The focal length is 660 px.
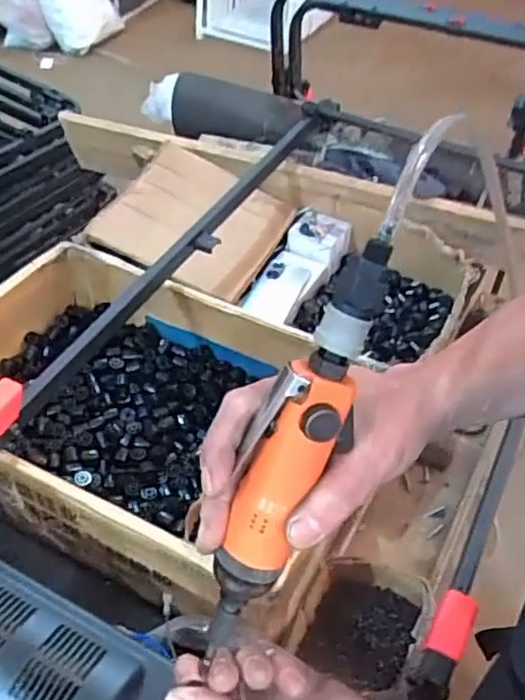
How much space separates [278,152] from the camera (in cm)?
106.1

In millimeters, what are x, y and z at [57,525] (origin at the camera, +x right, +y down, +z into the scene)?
(-229, 196, 728)

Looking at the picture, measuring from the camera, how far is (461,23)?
1049mm

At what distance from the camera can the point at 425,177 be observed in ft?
3.55

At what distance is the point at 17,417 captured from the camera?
0.68 m

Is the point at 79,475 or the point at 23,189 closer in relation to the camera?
the point at 79,475

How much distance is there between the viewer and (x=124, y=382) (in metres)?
0.94

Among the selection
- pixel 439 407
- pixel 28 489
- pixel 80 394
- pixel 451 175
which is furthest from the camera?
pixel 451 175

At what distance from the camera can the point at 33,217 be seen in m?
1.68

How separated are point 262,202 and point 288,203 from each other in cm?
4.6

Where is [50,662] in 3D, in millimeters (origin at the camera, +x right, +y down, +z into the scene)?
(-163, 241, 498)

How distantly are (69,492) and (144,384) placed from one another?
0.952 ft

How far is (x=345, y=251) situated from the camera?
1.11 metres

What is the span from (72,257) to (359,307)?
0.71m

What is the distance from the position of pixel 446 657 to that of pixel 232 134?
101.6 cm

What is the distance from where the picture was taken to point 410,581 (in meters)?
0.77

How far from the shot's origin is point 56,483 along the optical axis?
67.9cm

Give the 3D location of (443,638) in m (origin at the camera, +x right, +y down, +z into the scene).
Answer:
(0.143, 0.229, 0.515)

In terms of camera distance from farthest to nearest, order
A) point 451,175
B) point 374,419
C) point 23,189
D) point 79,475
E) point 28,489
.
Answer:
point 23,189 → point 451,175 → point 79,475 → point 28,489 → point 374,419

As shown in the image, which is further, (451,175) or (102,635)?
(451,175)

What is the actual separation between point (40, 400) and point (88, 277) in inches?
11.96

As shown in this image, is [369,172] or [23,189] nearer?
[369,172]

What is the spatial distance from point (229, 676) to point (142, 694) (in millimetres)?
136
